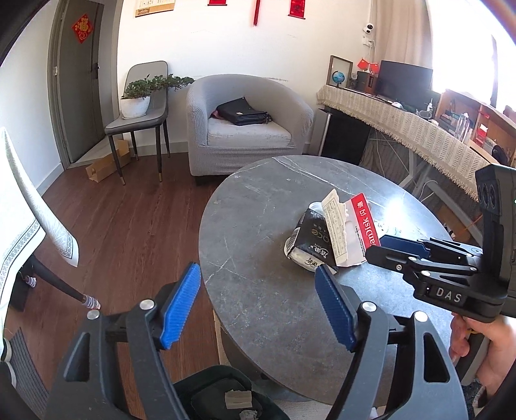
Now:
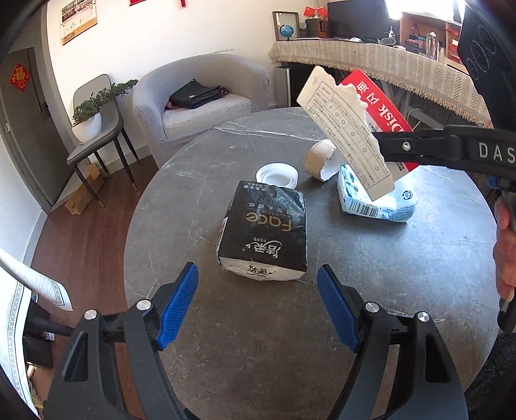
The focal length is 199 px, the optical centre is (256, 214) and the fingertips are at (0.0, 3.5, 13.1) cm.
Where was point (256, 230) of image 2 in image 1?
[316, 240]
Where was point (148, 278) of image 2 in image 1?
[223, 254]
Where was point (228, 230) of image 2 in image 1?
[300, 235]
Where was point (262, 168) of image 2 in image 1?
[313, 203]
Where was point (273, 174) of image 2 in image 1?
[321, 209]
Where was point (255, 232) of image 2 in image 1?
[315, 241]
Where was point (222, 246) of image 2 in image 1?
[296, 243]
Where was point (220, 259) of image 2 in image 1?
[294, 249]
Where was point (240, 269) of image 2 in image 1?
[302, 259]
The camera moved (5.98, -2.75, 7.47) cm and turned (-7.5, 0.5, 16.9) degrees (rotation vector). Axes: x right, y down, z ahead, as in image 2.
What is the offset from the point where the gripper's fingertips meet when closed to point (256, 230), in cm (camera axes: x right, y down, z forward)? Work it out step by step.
Same point in image 1: (316, 240)
Lens distortion: small
Corrected for the turn = (316, 240) rotated by (7.5, -0.5, -16.9) degrees = (315, 196)
Disparity in x = 315 - 256 = 59 px
Pixels from centre = 315 - 256 = 59 px
Depth = (focal length * move right - pixels from centre * move ahead) / disparity = (199 * 5.98 - 59 * 7.47) / 59 = (1190.02 - 440.73) / 59 = 749.29 / 59 = 12.7 cm
Right of the camera = (x - centre x) * depth / focal length = (256 - 256) * 12.7 / 199 = 0.0 cm
Down from the camera = (y - centre y) * depth / focal length = (230 - 214) * 12.7 / 199 = 1.0 cm
Offset = (right, down, depth) - fingertips = (0.0, 1.0, 12.7) - (0.0, 3.5, 13.1) = (0.0, -2.5, -0.4) cm
Between the fingers? no
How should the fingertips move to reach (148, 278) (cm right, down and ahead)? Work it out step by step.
Same point in image 1: (223, 254)
Lens distortion: too large to triangulate
Depth ≈ 13.7 cm
Right of the camera ≈ -8.6 cm
Down from the camera ≈ 5.1 cm
Offset = (right, down, depth) - fingertips = (-8.6, 5.1, 13.7) - (0.0, 3.5, 13.1) = (-8.6, 1.6, 0.6) cm
Between the fingers? no
